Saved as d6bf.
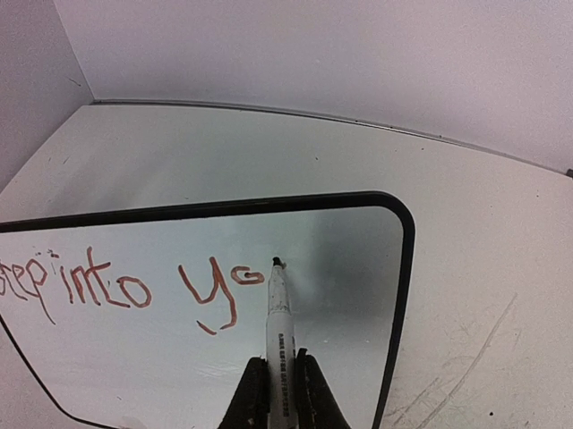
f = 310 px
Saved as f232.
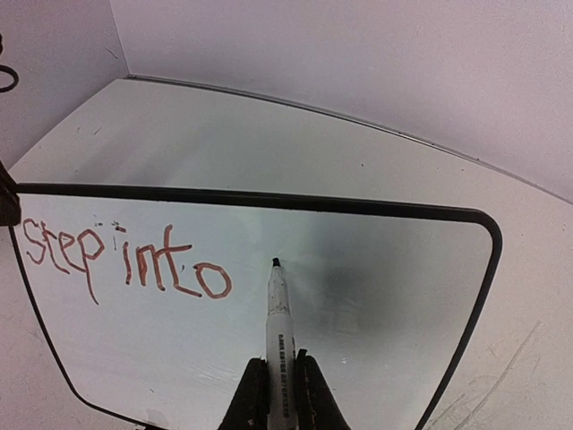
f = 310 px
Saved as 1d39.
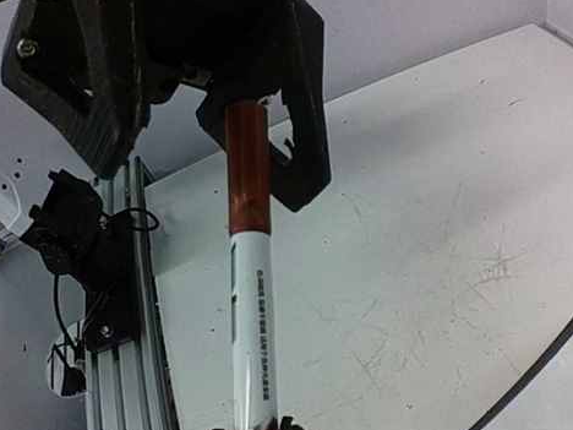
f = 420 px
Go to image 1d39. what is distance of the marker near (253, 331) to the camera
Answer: Approximately 0.092 m.
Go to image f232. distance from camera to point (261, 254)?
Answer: Point (261, 254) sits about 0.137 m away.
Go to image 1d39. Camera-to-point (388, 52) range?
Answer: Roughly 0.588 m from the viewpoint.
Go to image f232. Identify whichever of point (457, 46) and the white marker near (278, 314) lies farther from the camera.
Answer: Point (457, 46) is the farther one.
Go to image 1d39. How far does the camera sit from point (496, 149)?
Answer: 0.456 m from the camera.
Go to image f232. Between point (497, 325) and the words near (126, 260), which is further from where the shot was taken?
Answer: Point (497, 325) is the farther one.
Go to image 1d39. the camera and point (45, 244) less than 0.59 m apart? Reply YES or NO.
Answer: YES
